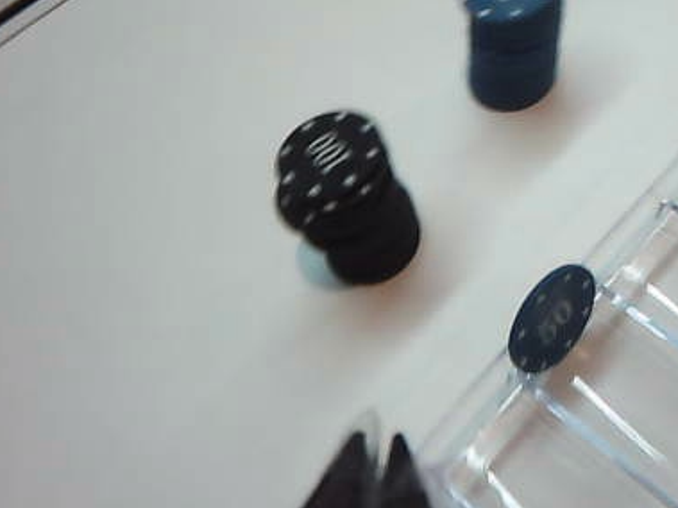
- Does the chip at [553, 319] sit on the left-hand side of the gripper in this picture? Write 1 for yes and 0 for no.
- 0
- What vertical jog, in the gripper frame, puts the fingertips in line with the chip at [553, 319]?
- Move 94 millimeters down.
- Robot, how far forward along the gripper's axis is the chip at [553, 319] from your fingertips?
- I'd say 133 millimeters.
